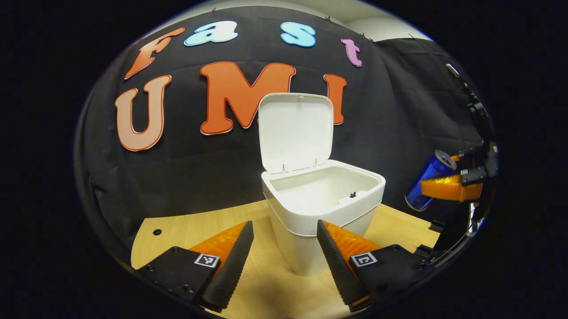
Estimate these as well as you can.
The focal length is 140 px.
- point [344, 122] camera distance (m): 0.660
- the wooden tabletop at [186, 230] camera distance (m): 0.412
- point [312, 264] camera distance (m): 0.223
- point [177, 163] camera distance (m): 0.427
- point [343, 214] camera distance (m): 0.189
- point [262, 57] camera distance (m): 0.410
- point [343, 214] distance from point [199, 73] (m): 0.623
